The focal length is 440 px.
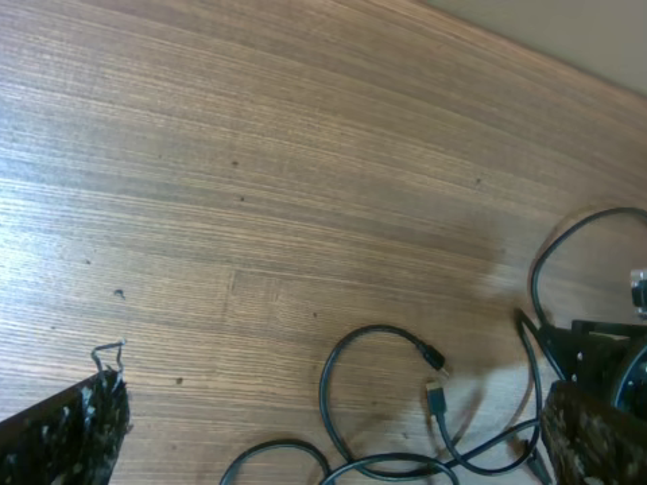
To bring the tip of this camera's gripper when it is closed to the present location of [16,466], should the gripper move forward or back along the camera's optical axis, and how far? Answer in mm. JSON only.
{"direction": "back", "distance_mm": 30}

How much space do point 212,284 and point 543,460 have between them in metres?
0.36

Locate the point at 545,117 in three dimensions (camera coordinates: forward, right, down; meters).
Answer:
(0.449, 0.234, -0.131)

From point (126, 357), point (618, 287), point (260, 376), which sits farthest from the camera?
point (618, 287)

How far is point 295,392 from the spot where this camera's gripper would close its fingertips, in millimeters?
278

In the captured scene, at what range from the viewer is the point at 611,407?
76 millimetres

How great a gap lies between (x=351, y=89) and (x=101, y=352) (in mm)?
293

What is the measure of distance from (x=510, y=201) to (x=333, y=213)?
0.19m

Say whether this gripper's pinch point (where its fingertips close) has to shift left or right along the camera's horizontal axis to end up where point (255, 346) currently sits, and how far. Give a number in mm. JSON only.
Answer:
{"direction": "left", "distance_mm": 57}

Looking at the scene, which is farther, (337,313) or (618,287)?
(618,287)

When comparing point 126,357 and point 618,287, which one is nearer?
point 126,357

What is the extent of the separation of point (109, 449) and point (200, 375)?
0.26 metres

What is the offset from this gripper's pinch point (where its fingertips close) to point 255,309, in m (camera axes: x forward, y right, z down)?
(0.259, -0.057, 0.020)

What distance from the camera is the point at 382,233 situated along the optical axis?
0.39m

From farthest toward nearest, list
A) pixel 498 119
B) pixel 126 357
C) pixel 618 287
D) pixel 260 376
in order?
pixel 618 287, pixel 498 119, pixel 260 376, pixel 126 357

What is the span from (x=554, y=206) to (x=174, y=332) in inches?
15.15

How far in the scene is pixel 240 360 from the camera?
34.7cm

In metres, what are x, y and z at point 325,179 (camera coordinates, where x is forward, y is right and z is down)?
(0.378, 0.002, -0.054)

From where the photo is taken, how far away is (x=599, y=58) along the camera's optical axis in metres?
0.45

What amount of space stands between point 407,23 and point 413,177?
0.15 m

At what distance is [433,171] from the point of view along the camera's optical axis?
0.41 meters

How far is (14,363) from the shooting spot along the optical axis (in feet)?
1.00

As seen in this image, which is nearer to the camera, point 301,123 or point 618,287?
point 301,123

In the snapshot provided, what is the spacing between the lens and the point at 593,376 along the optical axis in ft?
1.04

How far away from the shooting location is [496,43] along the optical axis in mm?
439

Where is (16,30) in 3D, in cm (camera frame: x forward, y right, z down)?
(32.2, -22.1, -15.3)

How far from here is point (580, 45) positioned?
43.5cm
